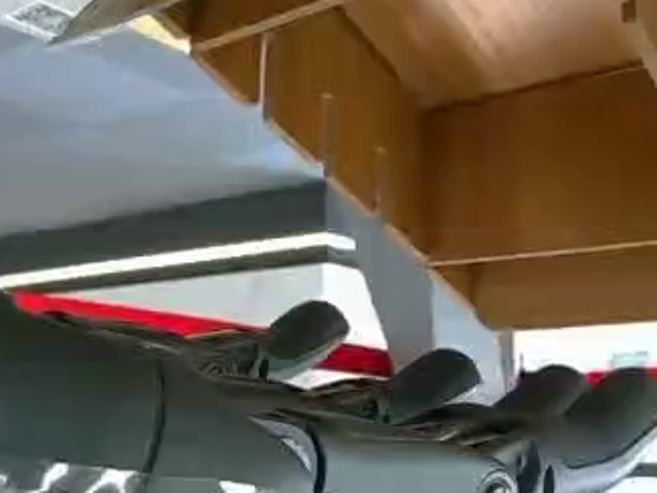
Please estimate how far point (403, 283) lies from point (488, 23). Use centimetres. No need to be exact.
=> 117 cm
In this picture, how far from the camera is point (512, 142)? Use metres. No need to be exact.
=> 0.26 m
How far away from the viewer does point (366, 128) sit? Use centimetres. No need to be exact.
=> 26 cm
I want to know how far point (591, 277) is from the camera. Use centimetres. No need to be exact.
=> 25 cm
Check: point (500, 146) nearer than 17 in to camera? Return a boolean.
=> True
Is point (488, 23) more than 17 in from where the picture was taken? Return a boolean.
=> False
